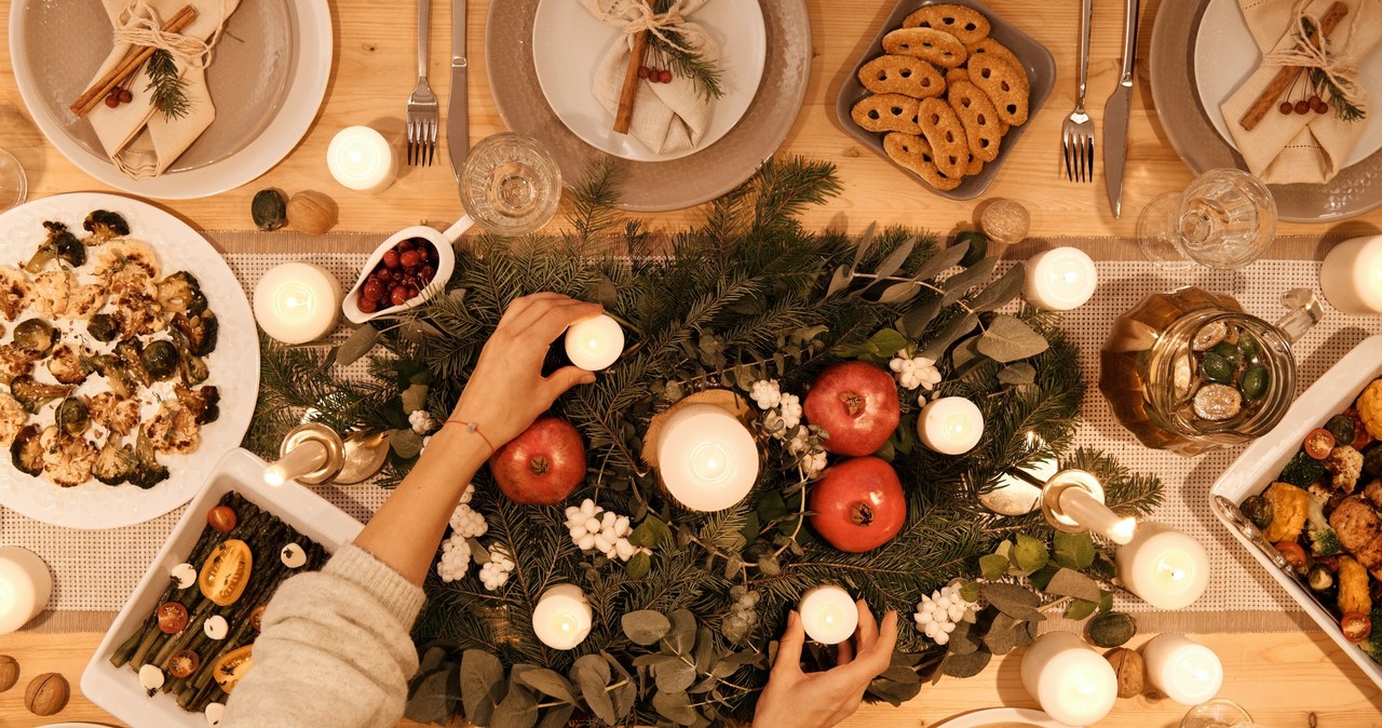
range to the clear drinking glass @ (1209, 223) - 89 centimeters.
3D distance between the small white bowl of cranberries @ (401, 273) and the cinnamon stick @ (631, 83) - 26 centimeters.
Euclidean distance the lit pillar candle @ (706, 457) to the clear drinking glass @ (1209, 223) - 55 centimeters.
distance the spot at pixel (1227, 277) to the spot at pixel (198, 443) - 96 centimeters.
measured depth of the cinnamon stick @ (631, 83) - 85 centimeters.
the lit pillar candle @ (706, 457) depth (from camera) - 67 centimeters.
